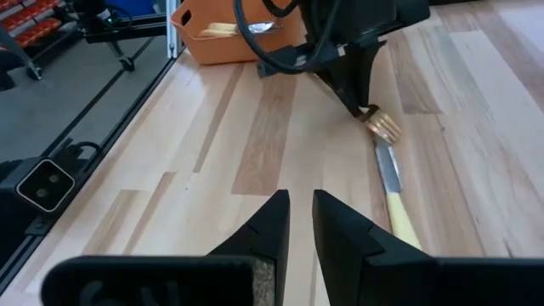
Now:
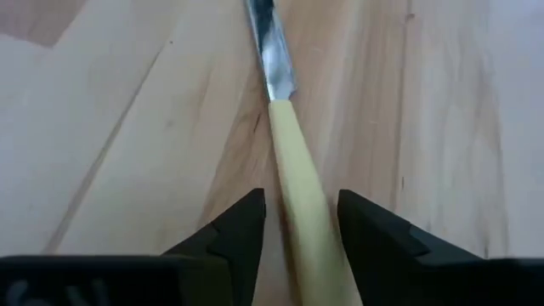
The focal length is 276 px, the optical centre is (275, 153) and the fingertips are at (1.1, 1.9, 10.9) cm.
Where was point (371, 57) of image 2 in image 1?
[429, 157]
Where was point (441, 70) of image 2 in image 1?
[475, 154]
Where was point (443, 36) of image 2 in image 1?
[468, 133]
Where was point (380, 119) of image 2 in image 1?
[449, 188]
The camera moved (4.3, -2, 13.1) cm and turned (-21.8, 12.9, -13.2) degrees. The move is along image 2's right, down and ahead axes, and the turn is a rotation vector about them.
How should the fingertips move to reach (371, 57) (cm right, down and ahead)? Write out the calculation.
Same point in image 1: (429, 157)
Lens distortion: small, but the point shifts too little to triangulate reliably
Depth ≈ 14.9 cm
Right of the camera ≈ 5.3 cm
Down from the camera ≈ -5.3 cm
Offset = (right, down, depth) - fingertips = (5.3, -5.3, 14.9) - (1.1, 1.9, 10.9) = (4.2, -7.2, 4.0) cm
Is that point where the fingertips would close? no
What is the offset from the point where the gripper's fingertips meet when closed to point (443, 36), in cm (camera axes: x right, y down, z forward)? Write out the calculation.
Same point in image 1: (468, 133)
Lens distortion: small
With the camera's turn undone = (468, 133) rotated by (21.8, -12.9, 13.2) degrees = (408, 67)
Shift in x = 408 - 443 = -35 px
Pixels from centre = 408 - 275 = 133 px
Depth = (focal length * move right - pixels from centre * move ahead) / shift = (276 * 4.3 - 133 * 13.1) / (-35) = (1186.8 - 1742.3) / (-35) = -555.5 / (-35) = 15.9 cm
Right of the camera ≈ 9.8 cm
Down from the camera ≈ -6.9 cm
Offset = (right, down, depth) - fingertips = (9.8, -6.9, 15.9) - (1.1, 1.9, 10.9) = (8.7, -8.8, 5.0) cm
Is that point where the fingertips would close? no
